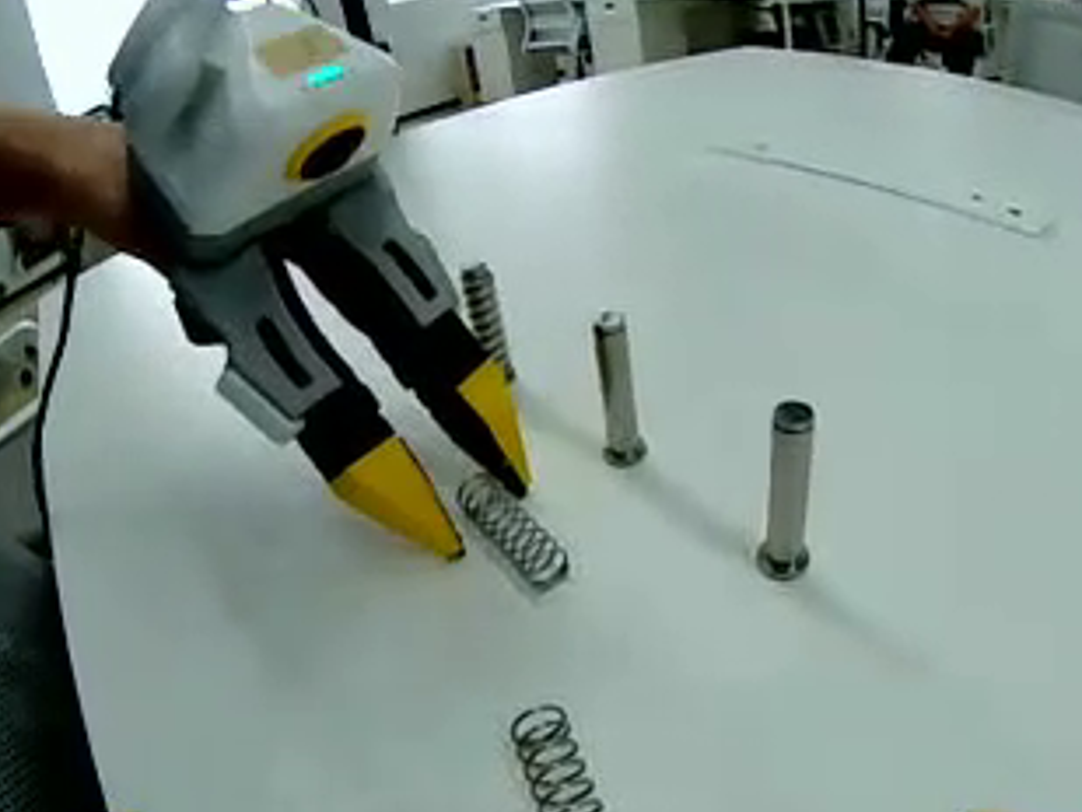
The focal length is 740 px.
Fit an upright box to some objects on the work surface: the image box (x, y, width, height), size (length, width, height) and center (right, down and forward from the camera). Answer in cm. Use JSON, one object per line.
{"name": "metal pin", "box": [756, 402, 60, 179], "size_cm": [1.4, 1.2, 5.6], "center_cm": [7.1, 2.6, 20.5]}

